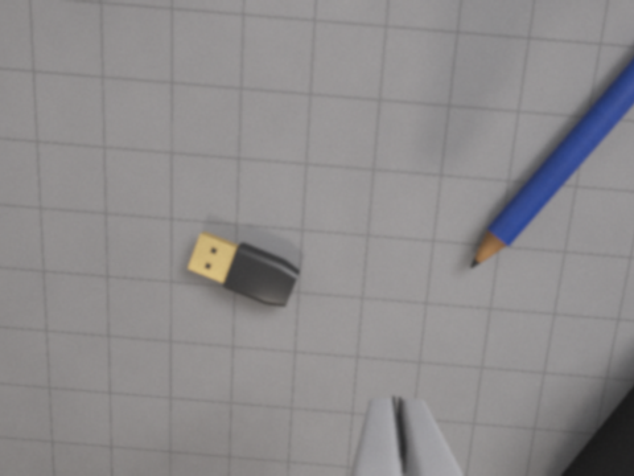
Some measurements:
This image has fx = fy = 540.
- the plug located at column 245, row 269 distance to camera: 6.5 inches
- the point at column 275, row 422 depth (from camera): 7.3 inches
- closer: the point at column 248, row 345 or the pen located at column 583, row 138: the pen located at column 583, row 138
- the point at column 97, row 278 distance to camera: 7.1 inches
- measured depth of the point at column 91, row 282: 7.1 inches
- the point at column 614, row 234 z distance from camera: 6.3 inches
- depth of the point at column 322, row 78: 6.3 inches
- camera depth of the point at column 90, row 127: 6.7 inches
